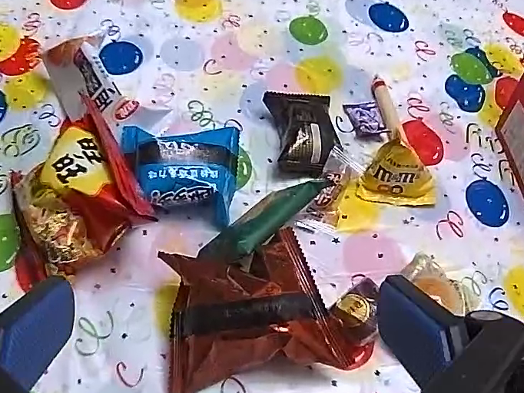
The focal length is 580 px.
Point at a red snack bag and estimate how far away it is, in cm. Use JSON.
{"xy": [233, 319], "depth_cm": 28.9}
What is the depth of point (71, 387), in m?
0.294
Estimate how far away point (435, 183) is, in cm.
41.9
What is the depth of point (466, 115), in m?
0.483
